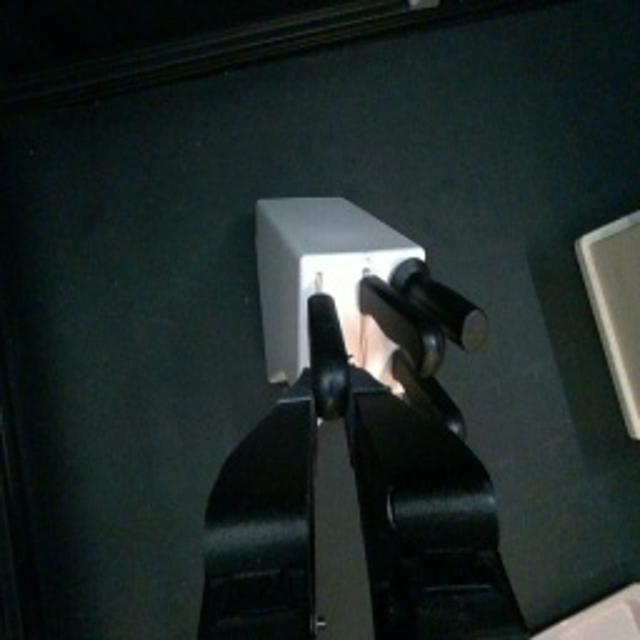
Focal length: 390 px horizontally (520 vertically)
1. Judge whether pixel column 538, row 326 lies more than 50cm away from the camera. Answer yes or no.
no
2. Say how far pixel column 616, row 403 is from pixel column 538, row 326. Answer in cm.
8.6cm
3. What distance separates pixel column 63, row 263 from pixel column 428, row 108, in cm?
32.8cm
